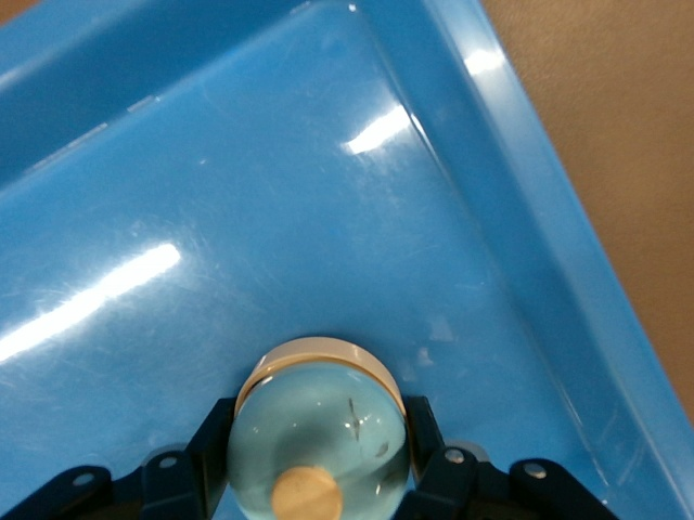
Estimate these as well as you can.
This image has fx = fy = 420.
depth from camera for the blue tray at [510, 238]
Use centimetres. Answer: Somewhere near 13.6 cm.
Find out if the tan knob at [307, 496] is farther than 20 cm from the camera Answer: no
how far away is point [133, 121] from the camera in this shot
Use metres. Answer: I'd say 0.147 m.
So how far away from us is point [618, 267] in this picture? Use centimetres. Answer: I'd say 15.3 cm.
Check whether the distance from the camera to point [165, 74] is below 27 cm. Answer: yes
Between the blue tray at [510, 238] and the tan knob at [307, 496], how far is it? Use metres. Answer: Close to 0.098 m.
